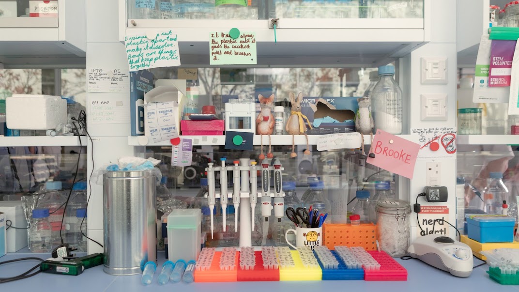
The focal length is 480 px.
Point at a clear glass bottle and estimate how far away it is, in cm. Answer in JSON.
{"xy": [387, 101], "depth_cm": 153.8}
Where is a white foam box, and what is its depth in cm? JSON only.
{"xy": [35, 112], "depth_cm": 146.5}
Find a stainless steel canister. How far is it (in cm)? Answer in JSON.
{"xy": [129, 222], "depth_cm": 135.7}
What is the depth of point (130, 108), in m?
1.479
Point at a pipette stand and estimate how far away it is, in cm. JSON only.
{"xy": [243, 194], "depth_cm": 148.0}
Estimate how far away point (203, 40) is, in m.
1.404
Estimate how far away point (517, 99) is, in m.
1.445
